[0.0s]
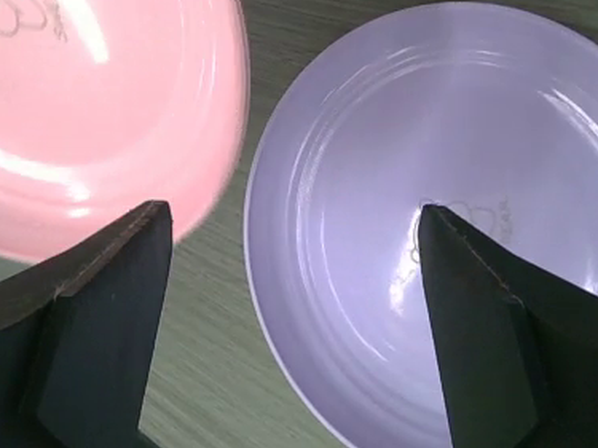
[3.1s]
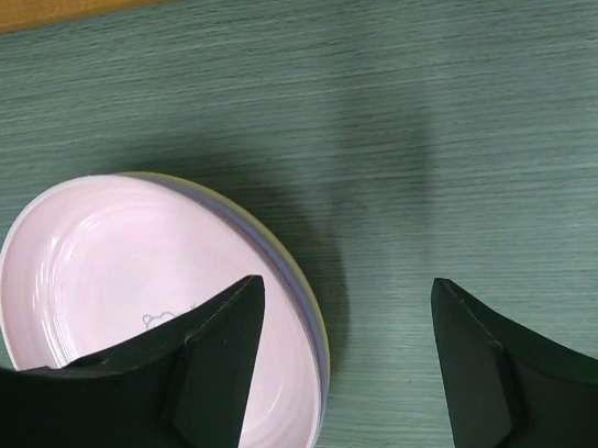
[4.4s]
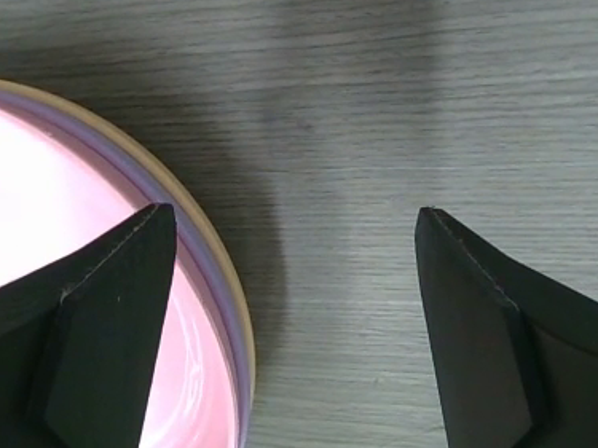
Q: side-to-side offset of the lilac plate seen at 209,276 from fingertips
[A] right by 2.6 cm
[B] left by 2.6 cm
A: B
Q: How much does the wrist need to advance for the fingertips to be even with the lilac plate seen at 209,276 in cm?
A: 1.0 cm.
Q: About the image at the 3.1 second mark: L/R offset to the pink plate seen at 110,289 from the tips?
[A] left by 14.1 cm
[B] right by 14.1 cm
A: A
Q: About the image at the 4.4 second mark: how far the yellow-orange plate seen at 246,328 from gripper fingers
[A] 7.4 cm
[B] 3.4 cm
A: A
